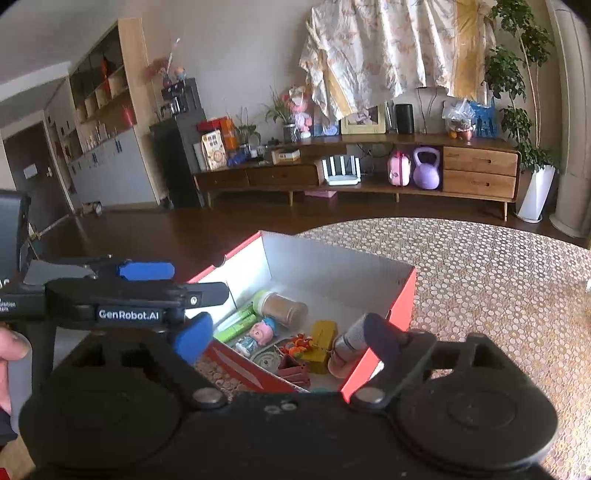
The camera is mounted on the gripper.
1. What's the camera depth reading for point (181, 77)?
It's about 2.05 meters away.
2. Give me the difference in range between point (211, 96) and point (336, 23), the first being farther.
Around 0.81 meters, I think.
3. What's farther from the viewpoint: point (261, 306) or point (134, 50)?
It's point (134, 50).
